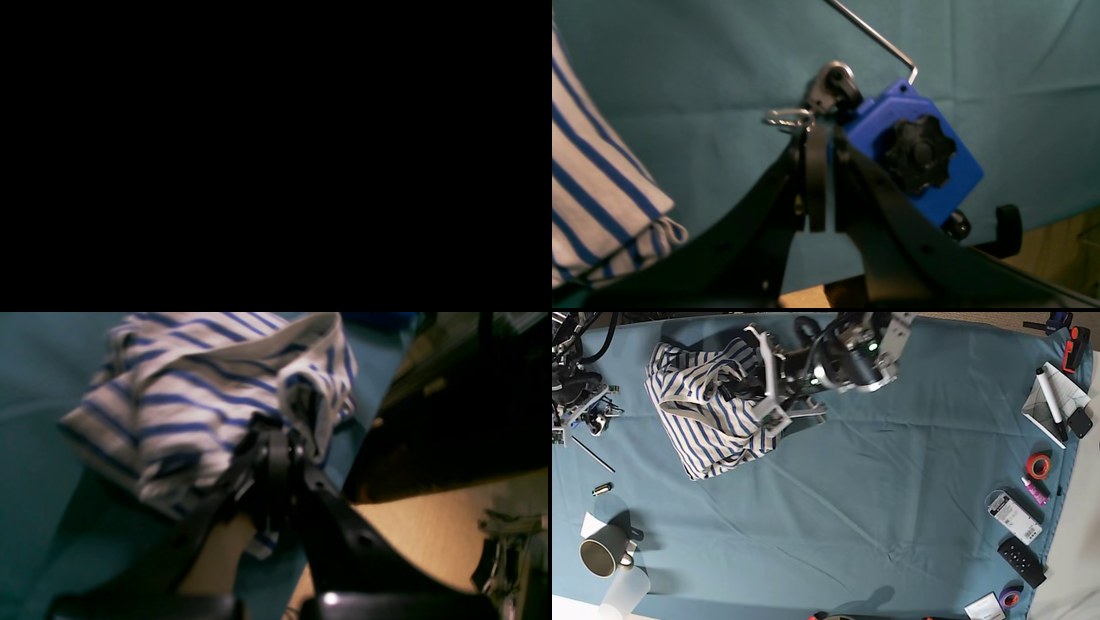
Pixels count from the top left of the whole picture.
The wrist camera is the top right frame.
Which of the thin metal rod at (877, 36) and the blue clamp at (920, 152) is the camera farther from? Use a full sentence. Depth comparison of the thin metal rod at (877, 36) and the blue clamp at (920, 152): the farther is the thin metal rod.
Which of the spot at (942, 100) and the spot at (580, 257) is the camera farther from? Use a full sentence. Depth comparison of the spot at (942, 100) and the spot at (580, 257): the farther is the spot at (942, 100).
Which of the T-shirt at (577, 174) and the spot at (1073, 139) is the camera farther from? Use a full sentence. Depth comparison of the T-shirt at (577, 174) and the spot at (1073, 139): the farther is the spot at (1073, 139).
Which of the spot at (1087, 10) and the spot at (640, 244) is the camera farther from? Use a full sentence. Depth comparison of the spot at (1087, 10) and the spot at (640, 244): the farther is the spot at (1087, 10).
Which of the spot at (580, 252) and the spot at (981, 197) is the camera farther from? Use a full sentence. Depth comparison of the spot at (580, 252) and the spot at (981, 197): the farther is the spot at (981, 197).
